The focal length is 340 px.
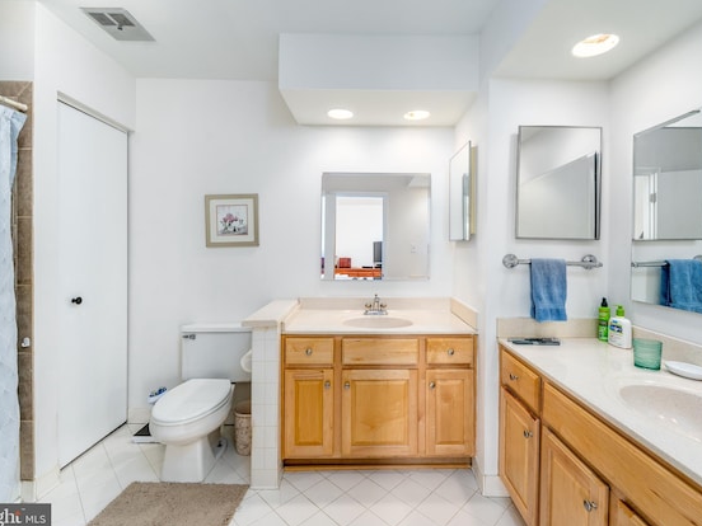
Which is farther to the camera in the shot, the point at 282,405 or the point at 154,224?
the point at 154,224

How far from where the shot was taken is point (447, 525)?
1586 mm

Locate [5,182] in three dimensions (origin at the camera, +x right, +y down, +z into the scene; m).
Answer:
(-1.61, -0.38, 1.67)

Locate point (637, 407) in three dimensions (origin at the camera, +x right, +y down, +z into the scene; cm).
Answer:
(102, 51, 114)

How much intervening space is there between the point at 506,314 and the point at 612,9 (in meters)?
1.34

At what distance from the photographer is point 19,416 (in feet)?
5.74

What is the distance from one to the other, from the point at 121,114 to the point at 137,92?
274 mm

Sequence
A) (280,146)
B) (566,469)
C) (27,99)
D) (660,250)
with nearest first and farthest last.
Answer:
(566,469), (660,250), (27,99), (280,146)

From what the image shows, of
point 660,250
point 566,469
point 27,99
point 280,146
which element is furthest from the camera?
point 280,146

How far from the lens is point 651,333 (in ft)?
4.68

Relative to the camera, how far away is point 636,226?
4.99 ft

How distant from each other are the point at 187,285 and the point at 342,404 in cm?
148

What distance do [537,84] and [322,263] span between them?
67.8 inches

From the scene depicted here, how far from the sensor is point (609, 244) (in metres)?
1.71

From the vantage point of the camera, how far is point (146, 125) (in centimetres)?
254

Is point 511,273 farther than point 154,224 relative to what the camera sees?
No

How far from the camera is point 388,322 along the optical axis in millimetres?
2290

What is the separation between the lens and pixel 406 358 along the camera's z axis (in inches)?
74.9

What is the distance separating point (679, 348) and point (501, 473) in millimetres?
1012

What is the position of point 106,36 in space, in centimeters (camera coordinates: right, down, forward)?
(-144, -134, 206)

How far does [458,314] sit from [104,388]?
2400mm

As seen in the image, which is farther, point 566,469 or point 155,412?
point 155,412

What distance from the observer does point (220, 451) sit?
2209 mm
